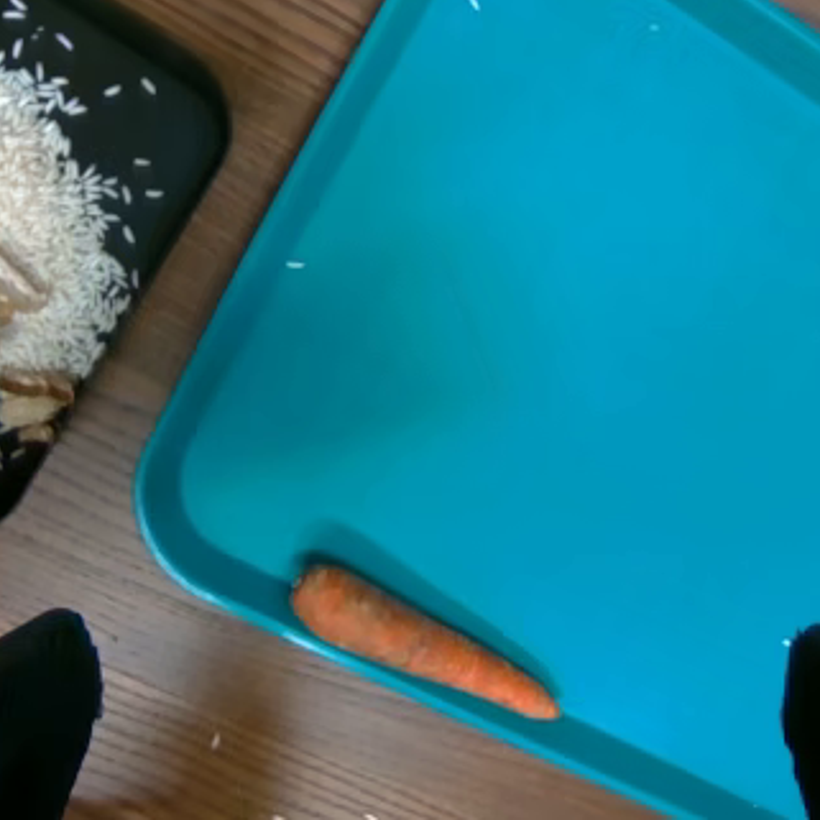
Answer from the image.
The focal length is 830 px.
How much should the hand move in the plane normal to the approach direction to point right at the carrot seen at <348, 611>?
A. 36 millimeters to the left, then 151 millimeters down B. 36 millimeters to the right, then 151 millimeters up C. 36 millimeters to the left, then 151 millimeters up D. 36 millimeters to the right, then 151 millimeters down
A
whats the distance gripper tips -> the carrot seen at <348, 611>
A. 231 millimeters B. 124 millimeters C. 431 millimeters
A
